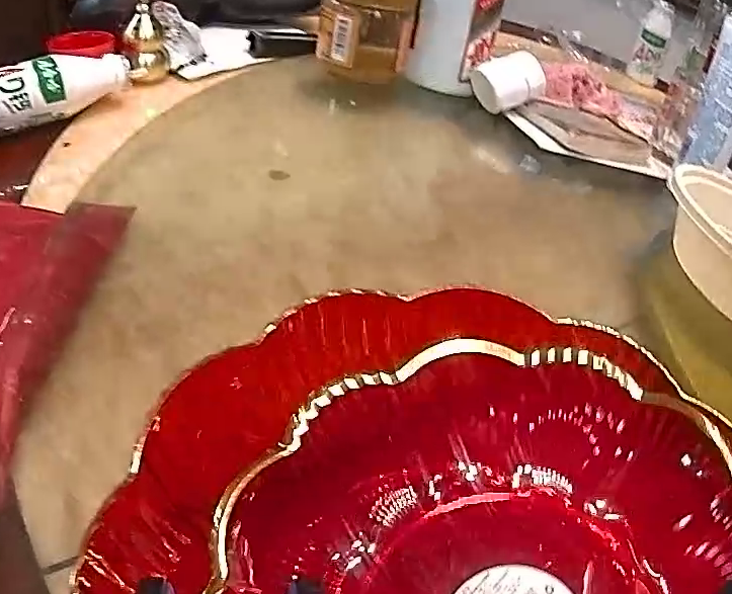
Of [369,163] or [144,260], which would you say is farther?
[369,163]

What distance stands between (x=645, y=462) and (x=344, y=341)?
99 mm

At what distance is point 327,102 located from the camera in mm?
480

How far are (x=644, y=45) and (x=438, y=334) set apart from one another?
89.9 centimetres

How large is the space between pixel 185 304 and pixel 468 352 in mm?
149

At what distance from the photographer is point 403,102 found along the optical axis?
0.516 m

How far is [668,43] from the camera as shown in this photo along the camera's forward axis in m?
0.837

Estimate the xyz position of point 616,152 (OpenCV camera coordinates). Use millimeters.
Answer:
(207, -125, 475)

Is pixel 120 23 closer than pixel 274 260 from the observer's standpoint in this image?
No

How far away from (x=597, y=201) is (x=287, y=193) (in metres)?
0.251

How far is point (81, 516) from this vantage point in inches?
7.35

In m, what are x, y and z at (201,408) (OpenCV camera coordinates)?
(-0.039, 0.026, 0.143)

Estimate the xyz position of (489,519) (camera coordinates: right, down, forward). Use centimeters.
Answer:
(3.7, 6.1, 16.8)

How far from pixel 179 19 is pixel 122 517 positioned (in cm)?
49.0

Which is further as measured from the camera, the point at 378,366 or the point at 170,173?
the point at 170,173

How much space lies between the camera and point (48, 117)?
1.280 ft

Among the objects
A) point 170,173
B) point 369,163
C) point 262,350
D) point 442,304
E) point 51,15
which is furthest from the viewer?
point 51,15

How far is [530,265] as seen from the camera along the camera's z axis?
1.209 ft

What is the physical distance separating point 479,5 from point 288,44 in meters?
0.192

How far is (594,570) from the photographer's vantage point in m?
0.162

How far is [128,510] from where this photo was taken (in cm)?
11.9

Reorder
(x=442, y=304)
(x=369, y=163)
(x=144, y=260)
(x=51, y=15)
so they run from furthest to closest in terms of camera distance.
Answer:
1. (x=51, y=15)
2. (x=369, y=163)
3. (x=144, y=260)
4. (x=442, y=304)

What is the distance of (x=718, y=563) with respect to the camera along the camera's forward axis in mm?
150
